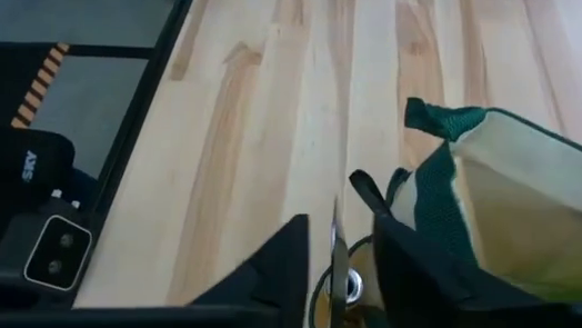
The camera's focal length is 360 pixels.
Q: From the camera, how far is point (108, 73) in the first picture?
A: ~156.9 cm
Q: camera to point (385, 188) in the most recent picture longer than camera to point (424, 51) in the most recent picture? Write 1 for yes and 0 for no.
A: 0
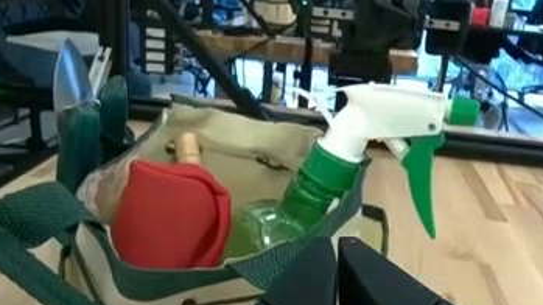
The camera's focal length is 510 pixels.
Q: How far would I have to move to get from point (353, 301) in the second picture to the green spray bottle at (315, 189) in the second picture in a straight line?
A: ~18.7 cm
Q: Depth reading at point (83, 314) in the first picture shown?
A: ~3.6 cm
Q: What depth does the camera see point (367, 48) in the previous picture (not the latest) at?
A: ~36.3 cm
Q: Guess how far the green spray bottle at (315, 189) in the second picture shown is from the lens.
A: ~27.3 cm
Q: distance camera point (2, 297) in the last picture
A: ~36.6 cm
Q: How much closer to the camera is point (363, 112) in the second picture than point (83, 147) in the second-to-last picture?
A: 111.8 cm
